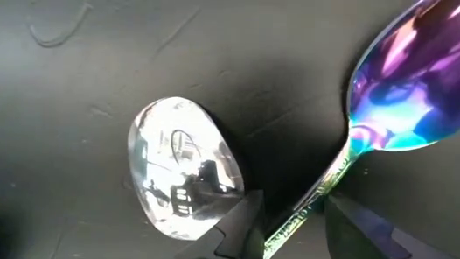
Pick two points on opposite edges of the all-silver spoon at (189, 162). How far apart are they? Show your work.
Real span ≈ 3.7 cm
Endpoints: (135, 190), (227, 144)
Apparent span = √((227 − 135)² + (190 − 144)²) = 103 px
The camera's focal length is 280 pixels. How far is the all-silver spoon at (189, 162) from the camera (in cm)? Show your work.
Distance from the camera = focal length × real span / apparent span = 280 × 3.7 / 103 = 10.1 cm
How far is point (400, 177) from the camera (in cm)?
10.5
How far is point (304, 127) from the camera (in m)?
0.101
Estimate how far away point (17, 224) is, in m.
0.112
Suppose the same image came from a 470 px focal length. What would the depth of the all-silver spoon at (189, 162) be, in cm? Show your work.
Distance from the camera = focal length × real span / apparent span = 470 × 3.7 / 103 = 16.9 cm
